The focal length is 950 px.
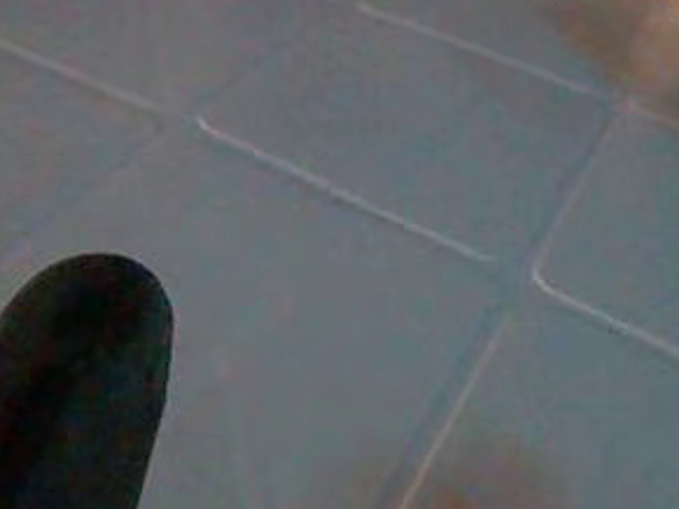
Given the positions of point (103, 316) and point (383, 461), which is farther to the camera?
point (383, 461)

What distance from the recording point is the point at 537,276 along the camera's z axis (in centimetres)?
21.0

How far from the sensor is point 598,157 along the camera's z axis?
257mm

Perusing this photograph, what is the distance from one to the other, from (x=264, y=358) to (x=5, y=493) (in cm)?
11.8

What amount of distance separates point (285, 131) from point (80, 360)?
18.4 centimetres

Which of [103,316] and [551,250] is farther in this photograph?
[551,250]

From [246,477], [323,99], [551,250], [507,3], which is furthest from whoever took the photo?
[507,3]

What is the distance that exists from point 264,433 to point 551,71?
0.590 feet

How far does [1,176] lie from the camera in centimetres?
23.3

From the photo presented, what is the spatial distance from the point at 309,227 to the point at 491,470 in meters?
0.080

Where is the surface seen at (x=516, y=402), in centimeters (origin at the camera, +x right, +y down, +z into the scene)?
(3.4, 2.8, 17.8)

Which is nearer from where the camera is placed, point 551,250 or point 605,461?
point 605,461

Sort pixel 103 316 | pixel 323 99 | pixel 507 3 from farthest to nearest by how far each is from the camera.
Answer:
1. pixel 507 3
2. pixel 323 99
3. pixel 103 316

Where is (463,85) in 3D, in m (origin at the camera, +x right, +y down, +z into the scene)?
(0.038, -0.052, 0.289)

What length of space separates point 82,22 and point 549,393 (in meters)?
0.207

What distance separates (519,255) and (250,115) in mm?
90

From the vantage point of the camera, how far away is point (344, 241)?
218mm

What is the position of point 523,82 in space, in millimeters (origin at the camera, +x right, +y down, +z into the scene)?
(58, -53, 294)

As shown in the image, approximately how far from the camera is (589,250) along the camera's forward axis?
0.220m

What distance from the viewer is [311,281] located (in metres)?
0.205

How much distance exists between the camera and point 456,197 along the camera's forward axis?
0.236m

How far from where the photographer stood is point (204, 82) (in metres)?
0.281

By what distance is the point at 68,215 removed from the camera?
0.725 ft
